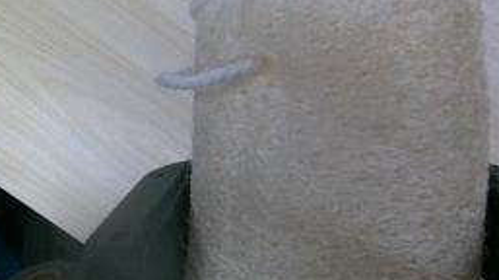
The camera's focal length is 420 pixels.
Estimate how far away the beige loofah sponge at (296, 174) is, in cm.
7.5
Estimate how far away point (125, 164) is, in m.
0.229
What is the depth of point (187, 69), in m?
0.211
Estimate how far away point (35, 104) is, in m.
0.227
